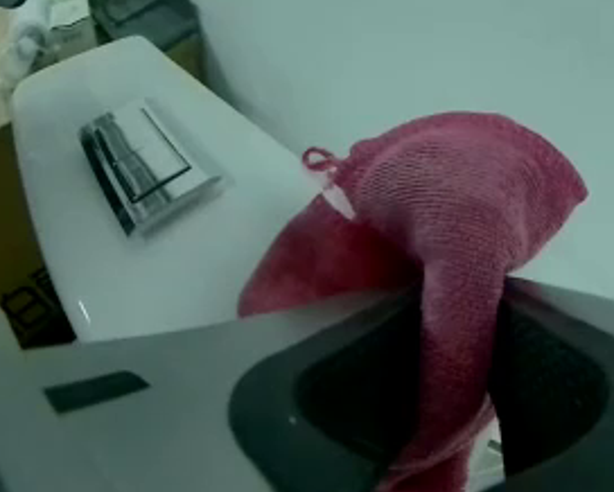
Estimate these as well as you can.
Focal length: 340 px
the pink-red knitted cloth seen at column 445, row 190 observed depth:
0.090 m
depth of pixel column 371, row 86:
0.226 m
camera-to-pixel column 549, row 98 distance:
0.128 m
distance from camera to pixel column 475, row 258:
0.084 m
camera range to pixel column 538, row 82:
0.128 m
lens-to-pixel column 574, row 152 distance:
0.136 m
